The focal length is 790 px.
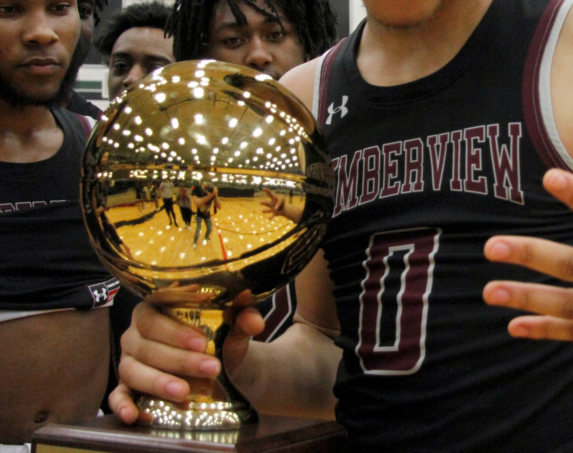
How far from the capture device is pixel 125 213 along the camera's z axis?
31.3 inches

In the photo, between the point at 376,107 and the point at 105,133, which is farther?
the point at 376,107

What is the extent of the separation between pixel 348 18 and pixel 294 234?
6.60 meters

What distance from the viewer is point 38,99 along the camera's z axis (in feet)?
5.21

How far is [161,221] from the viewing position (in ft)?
2.58

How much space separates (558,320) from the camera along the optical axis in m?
0.63

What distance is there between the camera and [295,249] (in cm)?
83

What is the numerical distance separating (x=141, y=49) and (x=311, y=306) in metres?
2.06

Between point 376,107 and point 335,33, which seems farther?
point 335,33

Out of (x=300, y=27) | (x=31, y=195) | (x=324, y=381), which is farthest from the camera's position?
(x=300, y=27)

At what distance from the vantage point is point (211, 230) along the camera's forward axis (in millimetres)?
782

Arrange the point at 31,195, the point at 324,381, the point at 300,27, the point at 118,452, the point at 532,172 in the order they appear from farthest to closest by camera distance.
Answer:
the point at 300,27 > the point at 31,195 > the point at 324,381 > the point at 532,172 > the point at 118,452

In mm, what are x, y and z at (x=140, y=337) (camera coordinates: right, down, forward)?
(-154, 117, 869)

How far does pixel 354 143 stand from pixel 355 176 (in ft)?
0.16

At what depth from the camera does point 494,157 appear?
0.92 meters

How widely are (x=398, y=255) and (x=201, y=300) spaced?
27 centimetres

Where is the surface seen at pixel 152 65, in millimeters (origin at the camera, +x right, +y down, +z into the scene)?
(-512, -617, 3023)

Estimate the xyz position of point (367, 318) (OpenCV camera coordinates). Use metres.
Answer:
(0.10, 0.12, 1.00)

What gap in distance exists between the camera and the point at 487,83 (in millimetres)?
944

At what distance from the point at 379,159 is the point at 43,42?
2.83 feet

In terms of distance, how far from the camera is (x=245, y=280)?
0.82 meters

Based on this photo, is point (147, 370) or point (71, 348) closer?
point (147, 370)

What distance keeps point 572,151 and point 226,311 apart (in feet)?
1.41
